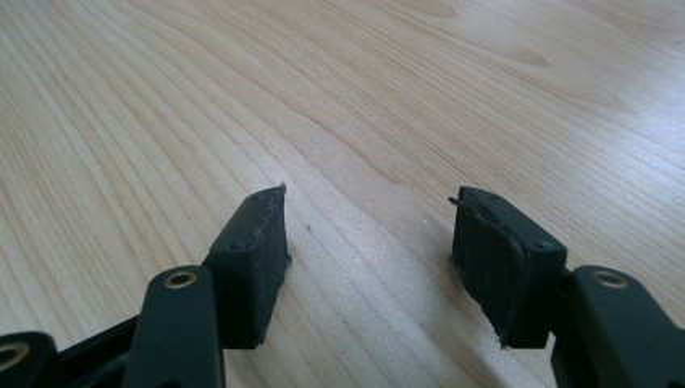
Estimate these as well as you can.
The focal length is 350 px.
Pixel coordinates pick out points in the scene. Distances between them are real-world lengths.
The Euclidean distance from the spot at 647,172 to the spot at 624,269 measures 4 centimetres.
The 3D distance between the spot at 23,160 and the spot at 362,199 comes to 12 centimetres.
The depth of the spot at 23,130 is 14 centimetres.
